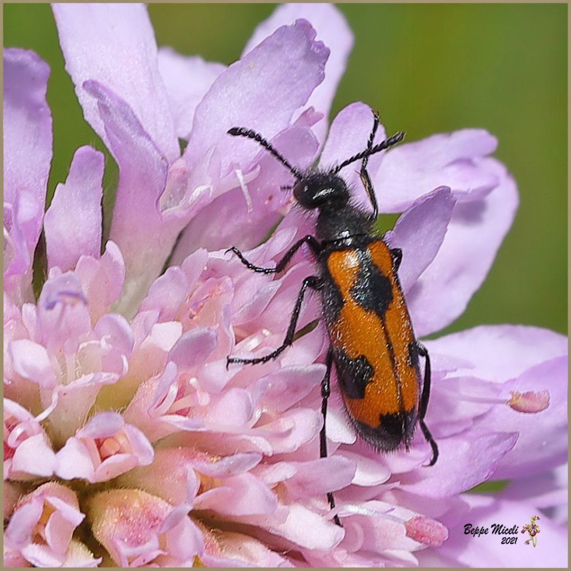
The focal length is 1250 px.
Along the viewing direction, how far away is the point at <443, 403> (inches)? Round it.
About 2 inches.
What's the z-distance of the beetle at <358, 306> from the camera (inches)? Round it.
Maybe 2 inches.
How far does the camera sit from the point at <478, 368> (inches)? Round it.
I'd say 2 inches.
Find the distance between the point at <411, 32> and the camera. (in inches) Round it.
Roughly 3 inches.
